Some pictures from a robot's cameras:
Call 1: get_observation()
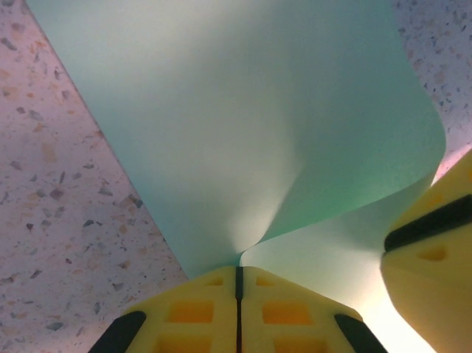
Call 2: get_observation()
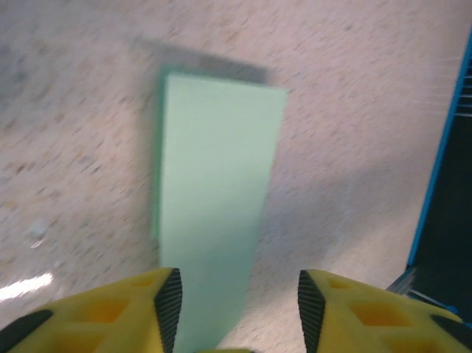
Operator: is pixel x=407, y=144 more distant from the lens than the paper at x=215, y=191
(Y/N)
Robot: Y
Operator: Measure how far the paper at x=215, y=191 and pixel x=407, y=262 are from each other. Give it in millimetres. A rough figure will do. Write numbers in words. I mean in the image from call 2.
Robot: six hundred sixty-seven millimetres
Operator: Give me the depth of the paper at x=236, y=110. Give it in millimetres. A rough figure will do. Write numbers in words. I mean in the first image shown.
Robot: eighty-five millimetres
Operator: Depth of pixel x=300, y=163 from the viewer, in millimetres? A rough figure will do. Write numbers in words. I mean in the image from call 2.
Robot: two hundred sixty-three millimetres
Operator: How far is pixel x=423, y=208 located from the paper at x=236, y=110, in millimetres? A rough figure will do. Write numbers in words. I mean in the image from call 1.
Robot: fifty-five millimetres
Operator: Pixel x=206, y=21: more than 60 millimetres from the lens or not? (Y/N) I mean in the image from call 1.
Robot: Y
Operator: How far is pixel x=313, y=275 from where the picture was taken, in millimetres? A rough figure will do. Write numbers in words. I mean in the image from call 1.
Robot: one hundred two millimetres
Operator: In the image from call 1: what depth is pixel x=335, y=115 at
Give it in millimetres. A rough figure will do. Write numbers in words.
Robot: ninety-two millimetres
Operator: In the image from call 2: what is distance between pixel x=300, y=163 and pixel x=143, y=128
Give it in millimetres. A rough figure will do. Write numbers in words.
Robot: one hundred fifty-two millimetres
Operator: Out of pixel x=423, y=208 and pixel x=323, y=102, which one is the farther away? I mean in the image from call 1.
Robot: pixel x=323, y=102
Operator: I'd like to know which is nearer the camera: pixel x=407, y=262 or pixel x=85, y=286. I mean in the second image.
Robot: pixel x=85, y=286
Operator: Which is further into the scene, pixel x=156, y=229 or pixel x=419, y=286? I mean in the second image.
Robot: pixel x=419, y=286
